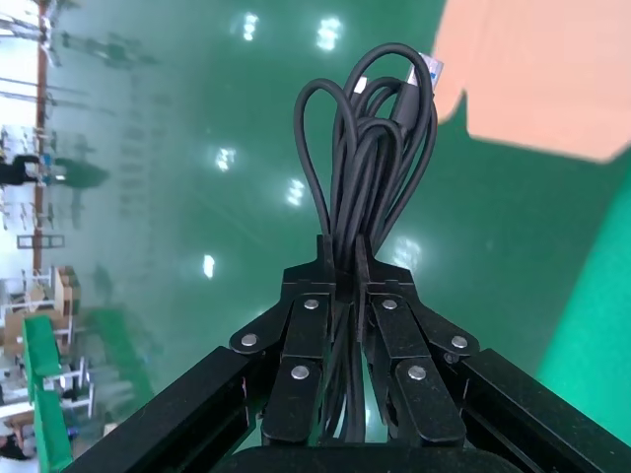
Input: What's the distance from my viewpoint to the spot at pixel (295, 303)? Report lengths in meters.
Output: 0.120 m
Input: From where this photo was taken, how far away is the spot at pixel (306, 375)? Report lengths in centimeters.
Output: 9.1 cm
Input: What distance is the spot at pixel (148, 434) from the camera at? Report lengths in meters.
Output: 0.078 m
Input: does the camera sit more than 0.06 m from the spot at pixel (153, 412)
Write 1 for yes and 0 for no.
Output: 1
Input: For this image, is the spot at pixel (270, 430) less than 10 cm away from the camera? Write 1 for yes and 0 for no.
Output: 1
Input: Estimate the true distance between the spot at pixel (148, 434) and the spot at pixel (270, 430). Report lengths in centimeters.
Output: 2.2 cm
